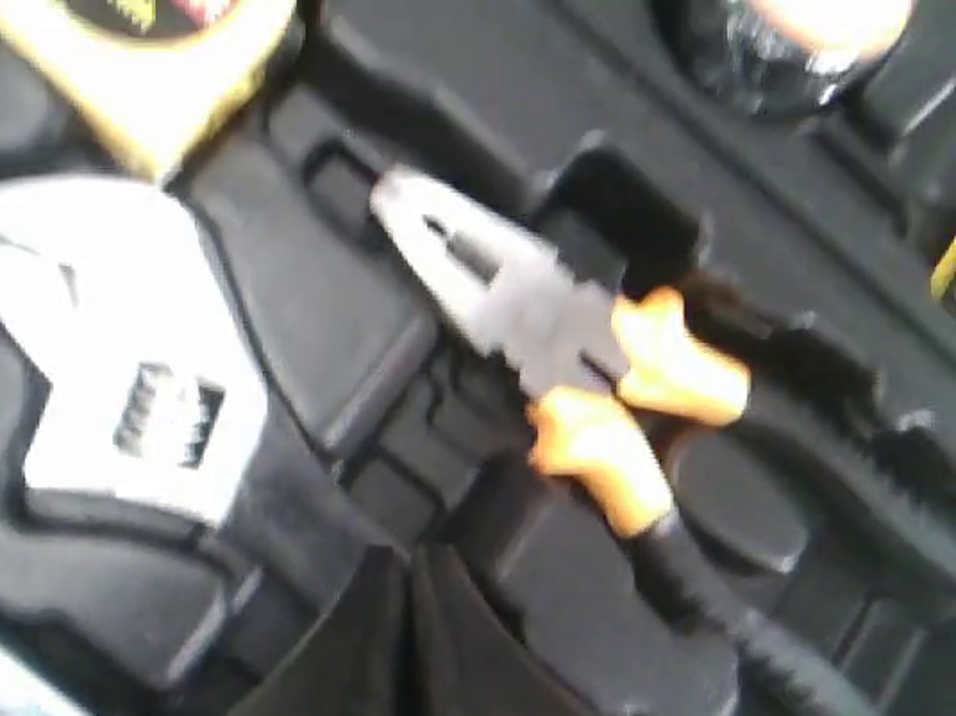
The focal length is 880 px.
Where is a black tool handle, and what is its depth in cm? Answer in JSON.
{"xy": [790, 670], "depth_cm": 18.2}
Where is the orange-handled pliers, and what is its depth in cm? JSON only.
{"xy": [592, 352], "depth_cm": 17.9}
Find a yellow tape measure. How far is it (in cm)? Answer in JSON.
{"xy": [156, 72], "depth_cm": 14.9}
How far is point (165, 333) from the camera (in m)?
0.15
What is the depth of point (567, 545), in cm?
16.9
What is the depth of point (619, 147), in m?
0.18
